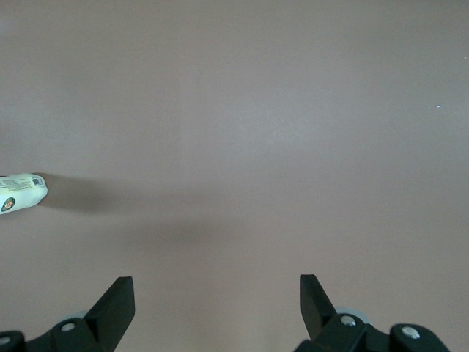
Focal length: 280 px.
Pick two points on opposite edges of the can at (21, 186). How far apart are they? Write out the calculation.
Physical size ≈ 7.1 cm
Endpoints: (20, 173), (25, 207)
Size in the image = √((25 − 20)² + (207 − 173)²) = 34 px
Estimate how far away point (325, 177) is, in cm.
64.1
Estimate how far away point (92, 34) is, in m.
0.602
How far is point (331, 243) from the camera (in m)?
0.657
